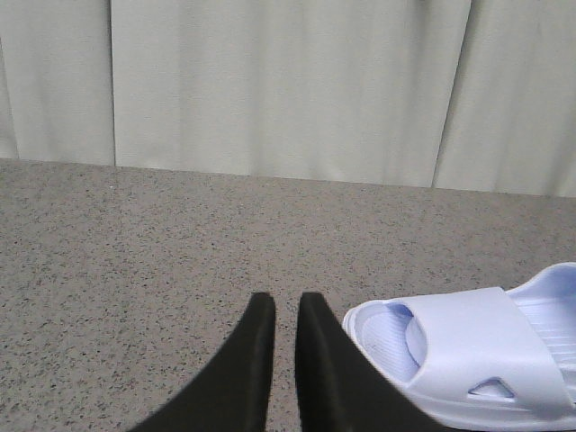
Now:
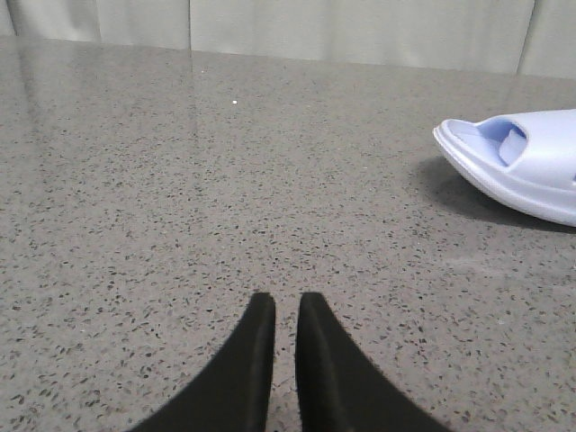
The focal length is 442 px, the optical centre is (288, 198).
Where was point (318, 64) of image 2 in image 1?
[245, 179]
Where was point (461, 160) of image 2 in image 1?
hidden
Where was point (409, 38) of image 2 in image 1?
[332, 155]
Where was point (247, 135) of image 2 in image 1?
[165, 302]
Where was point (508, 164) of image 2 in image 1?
[409, 370]
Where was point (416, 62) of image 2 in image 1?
[339, 175]
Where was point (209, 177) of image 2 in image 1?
[117, 380]
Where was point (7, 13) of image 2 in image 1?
out of view
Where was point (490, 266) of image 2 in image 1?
out of view
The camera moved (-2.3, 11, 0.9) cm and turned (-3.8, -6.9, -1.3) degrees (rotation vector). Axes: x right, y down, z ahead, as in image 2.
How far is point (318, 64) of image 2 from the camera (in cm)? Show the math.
Match in image 1: (245, 179)
Lens distortion: small
With the camera's turn undone = (245, 179) rotated by (3.8, 6.9, 1.3) degrees = (299, 149)
Shift in y = 149 - 64 = 85 px
Pixels from centre = 149 - 198 = -49 px
Depth = (focal length * move down - pixels from centre * move ahead) / shift = (442 * 11 - (-49) * 0.9) / 85 = (4862 - (-44.1)) / 85 = 4906.1 / 85 = 57.7 cm
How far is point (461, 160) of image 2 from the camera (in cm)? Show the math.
Match in image 1: hidden, so can't triangulate
Estimated depth ~ 26.4 cm
